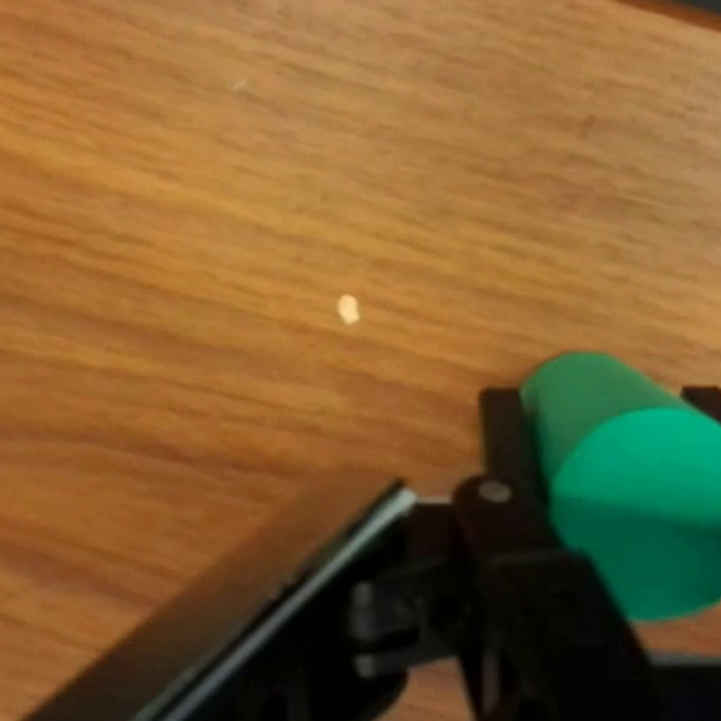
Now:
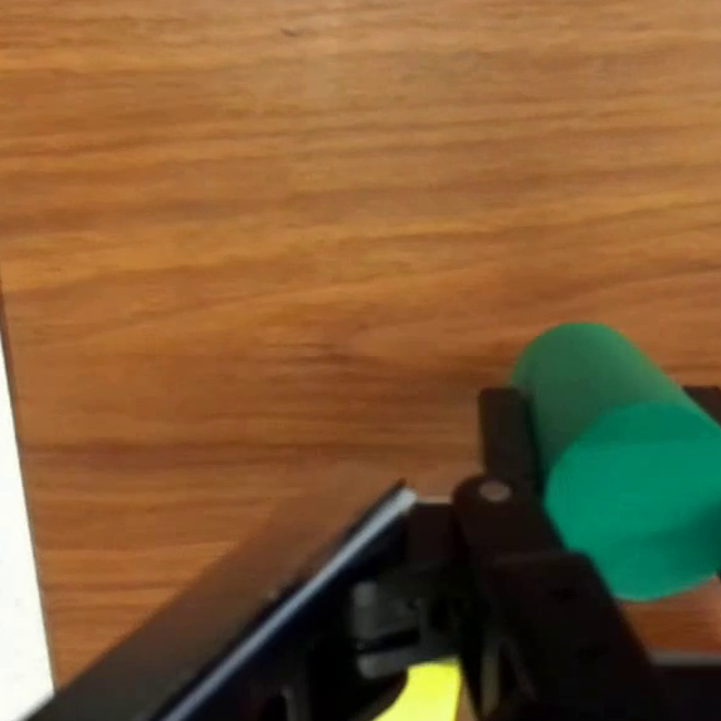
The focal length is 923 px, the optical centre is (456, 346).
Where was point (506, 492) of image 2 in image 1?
on the gripper
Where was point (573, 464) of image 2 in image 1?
moved
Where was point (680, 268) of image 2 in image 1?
[143, 446]
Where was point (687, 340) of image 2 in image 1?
[131, 527]
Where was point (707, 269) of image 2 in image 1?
[173, 457]
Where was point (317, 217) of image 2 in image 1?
out of view
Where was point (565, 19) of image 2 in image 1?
[90, 141]
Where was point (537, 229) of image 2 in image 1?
out of view
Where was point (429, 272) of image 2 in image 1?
out of view
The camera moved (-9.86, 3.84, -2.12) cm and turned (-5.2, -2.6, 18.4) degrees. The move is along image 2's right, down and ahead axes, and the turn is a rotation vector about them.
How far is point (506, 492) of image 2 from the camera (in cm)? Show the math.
Same point in image 1: it moves with the camera, so can't triangulate
Depth by eye ≈ 12.6 cm
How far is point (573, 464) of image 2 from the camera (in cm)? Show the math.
Same point in image 1: it moved, so can't triangulate
Depth by eye ≈ 13.6 cm
